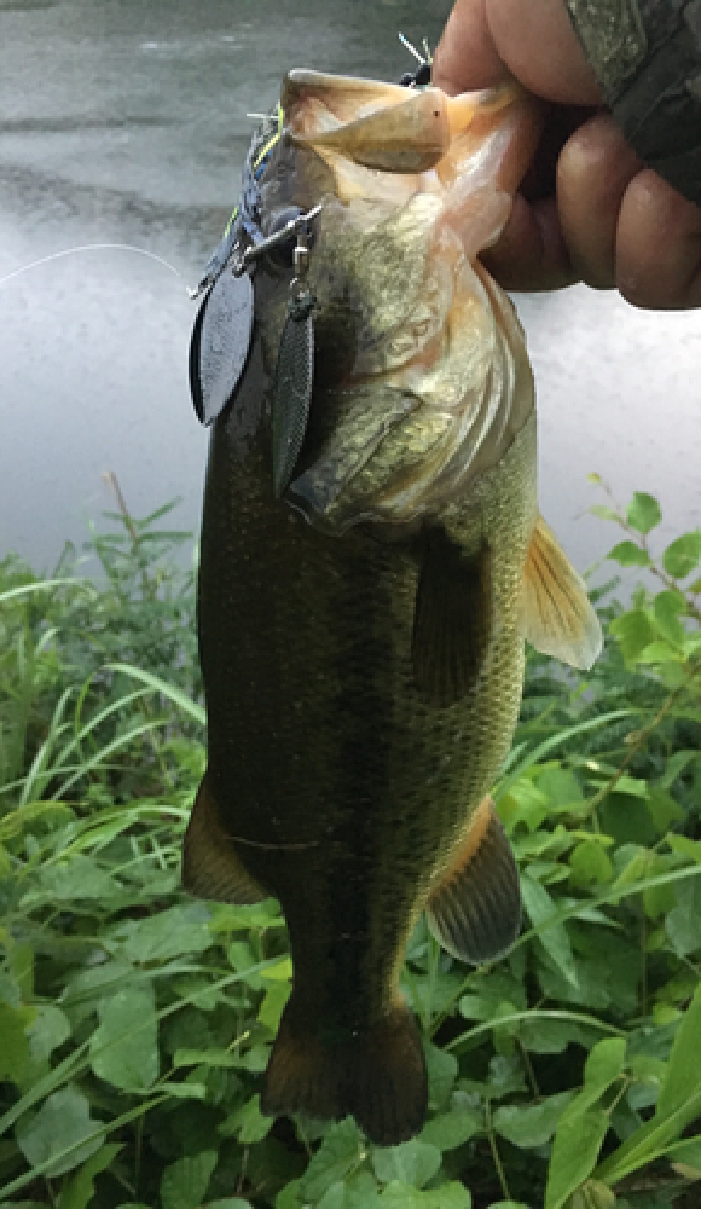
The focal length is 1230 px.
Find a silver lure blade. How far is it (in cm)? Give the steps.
Location: (291, 397)
Opposite edges: (279, 496), (310, 308)
Apparent size = sqrt((310 - 279)^2 + (496 - 308)^2) = 191 px
True size: about 5.0 cm
Distance = focal length * true size / apparent size = 1230 * 5.0 / 191 = 32.2 cm
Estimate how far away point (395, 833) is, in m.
0.388
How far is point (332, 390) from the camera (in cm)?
33.0
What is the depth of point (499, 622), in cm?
36.0
